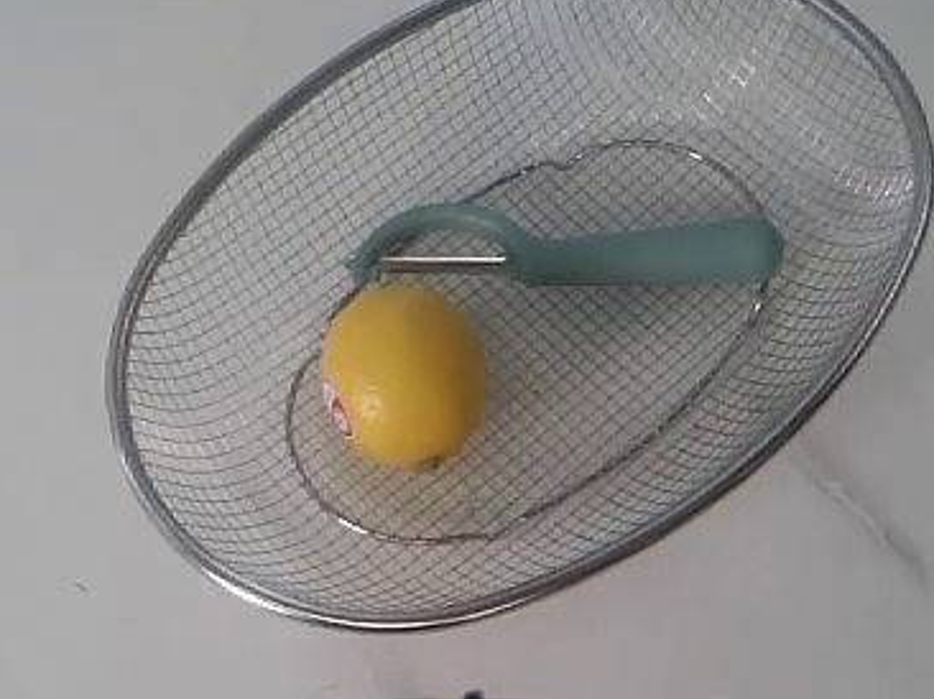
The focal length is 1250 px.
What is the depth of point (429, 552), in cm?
45.6
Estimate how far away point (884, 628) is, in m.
0.432
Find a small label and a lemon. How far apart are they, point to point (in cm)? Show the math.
Small label: at (333, 399), depth ~ 43.5 cm
Lemon: at (407, 376), depth ~ 42.1 cm
Difference across the image ~ 2.7 cm
Depth difference = 43.5 - 42.1 = 1.4 cm
Total distance = sqrt(difference across the image**2 + depth difference**2) = sqrt(2.7**2 + 1.4**2) = 3.0 cm
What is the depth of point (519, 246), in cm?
47.3
